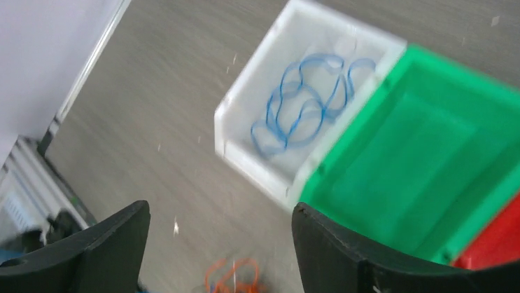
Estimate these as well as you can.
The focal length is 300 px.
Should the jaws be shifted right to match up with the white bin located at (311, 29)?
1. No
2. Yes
2
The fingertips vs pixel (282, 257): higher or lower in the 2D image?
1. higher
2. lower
1
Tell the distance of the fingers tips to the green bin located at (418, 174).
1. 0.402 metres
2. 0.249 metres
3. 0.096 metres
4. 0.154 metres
2
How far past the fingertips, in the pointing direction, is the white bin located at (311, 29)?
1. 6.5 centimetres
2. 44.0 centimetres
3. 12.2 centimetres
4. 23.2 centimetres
4
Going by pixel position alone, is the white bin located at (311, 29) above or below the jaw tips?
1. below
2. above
2
